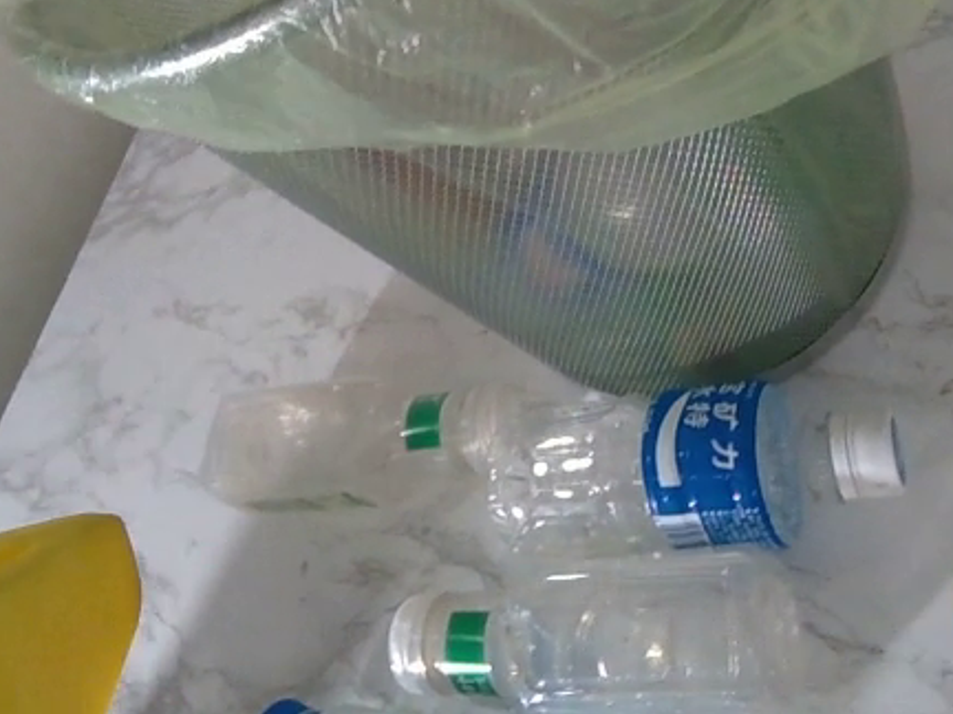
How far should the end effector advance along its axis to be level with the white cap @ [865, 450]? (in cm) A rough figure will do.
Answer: 18 cm.
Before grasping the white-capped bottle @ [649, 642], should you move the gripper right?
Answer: Yes.
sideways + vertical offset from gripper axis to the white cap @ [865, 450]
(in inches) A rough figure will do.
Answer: 4 in right and 5 in down.
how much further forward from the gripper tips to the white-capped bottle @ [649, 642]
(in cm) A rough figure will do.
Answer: 15 cm.
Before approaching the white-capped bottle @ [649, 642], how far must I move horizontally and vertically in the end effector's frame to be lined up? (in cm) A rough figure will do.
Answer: 4 cm right and 19 cm down.
